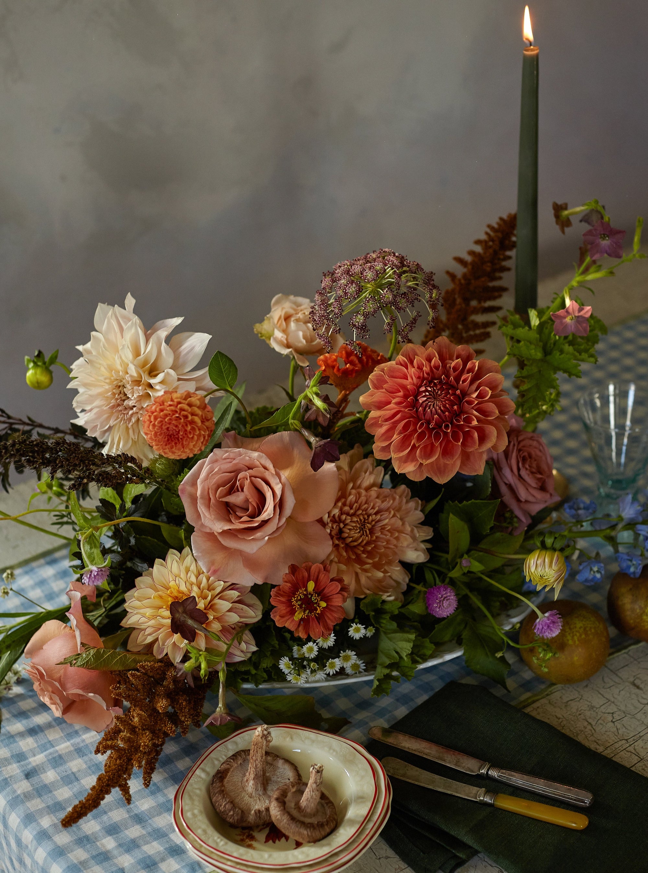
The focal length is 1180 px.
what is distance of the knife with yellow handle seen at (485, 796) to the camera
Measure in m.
1.00 metres
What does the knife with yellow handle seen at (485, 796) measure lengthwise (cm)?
18 centimetres
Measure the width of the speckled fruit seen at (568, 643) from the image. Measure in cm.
8 centimetres
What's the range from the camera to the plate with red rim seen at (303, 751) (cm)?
100 centimetres
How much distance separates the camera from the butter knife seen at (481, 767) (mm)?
1023 millimetres
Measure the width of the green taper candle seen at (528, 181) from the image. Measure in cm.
2 centimetres
